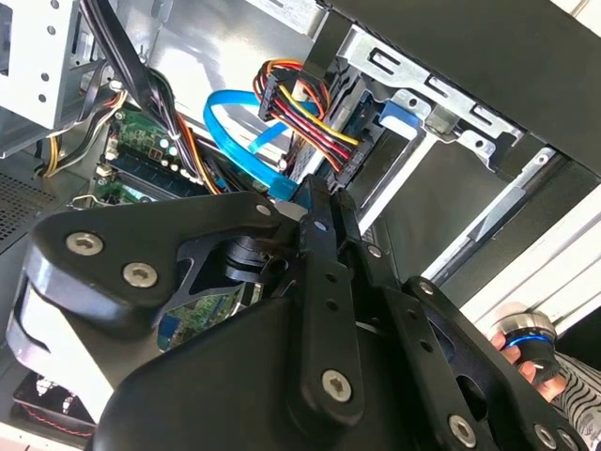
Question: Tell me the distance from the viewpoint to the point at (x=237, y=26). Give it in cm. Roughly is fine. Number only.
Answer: 29

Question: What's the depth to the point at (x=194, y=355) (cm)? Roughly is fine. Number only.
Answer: 7

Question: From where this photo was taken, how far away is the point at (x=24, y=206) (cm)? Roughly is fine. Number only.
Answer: 31

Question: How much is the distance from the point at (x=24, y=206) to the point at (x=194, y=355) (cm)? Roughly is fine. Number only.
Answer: 32

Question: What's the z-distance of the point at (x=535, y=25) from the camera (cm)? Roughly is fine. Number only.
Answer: 12

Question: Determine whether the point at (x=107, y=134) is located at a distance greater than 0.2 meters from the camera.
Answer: yes

